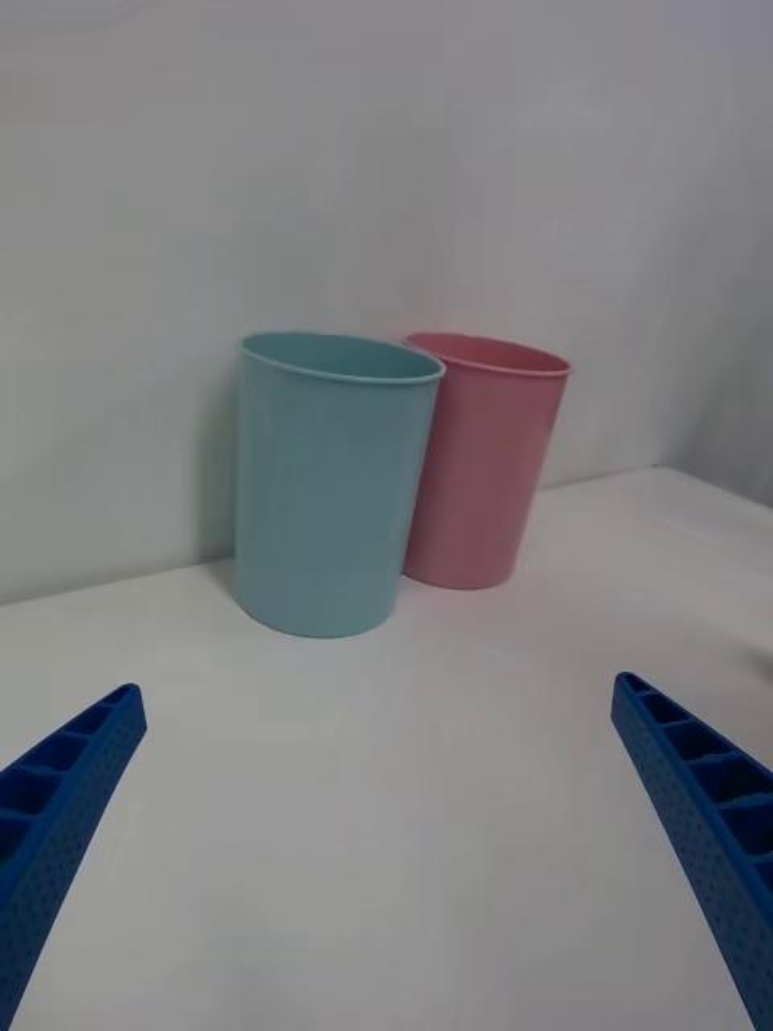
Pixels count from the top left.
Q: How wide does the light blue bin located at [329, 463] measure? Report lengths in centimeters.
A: 13.9 cm.
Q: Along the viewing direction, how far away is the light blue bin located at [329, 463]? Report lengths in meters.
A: 0.457 m.
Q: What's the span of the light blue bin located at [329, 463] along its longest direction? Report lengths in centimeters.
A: 26.8 cm.
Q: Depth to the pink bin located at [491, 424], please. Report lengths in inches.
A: 21.8 in.
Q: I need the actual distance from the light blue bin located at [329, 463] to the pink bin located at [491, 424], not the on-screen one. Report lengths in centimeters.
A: 17.1 cm.
